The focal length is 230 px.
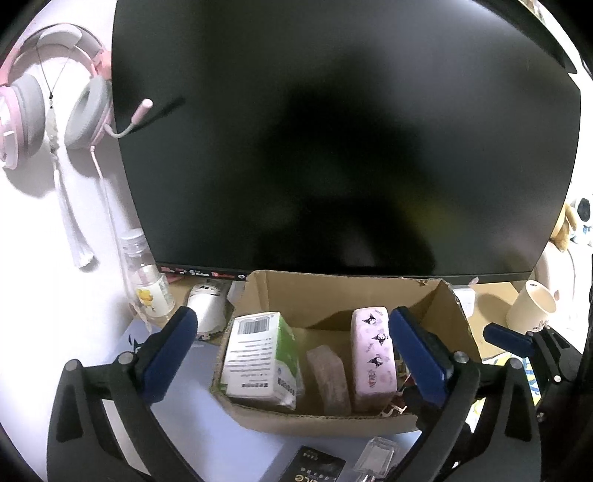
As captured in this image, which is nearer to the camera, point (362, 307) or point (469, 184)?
point (469, 184)

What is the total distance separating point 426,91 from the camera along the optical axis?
134mm

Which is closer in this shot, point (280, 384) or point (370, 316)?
point (280, 384)

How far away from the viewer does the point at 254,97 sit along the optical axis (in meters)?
0.152

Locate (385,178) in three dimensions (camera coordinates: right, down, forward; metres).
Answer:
(0.081, -0.057, 0.185)

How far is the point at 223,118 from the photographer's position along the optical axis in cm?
16.3

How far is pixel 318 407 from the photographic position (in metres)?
0.202

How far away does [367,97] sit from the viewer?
14.6 centimetres

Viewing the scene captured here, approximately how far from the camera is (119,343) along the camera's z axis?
250mm

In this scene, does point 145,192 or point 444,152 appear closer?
point 444,152

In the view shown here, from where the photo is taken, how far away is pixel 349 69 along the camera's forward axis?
0.134 meters

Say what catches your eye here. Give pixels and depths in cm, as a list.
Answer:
- green carton [259, 356]: 15.5 cm
- pink pack [373, 352]: 19.5 cm
- monitor [334, 130]: 16.5 cm
- tabletop [208, 419]: 18.3 cm
- box [334, 297]: 25.9 cm

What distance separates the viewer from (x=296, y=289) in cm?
25.8

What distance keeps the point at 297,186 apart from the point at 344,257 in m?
0.091

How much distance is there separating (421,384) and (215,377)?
0.456 ft

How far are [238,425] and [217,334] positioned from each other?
0.135 metres

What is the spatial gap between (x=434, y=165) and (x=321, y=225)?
0.407ft

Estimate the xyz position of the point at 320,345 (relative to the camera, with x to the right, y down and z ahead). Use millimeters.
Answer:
(36, 135, 277)
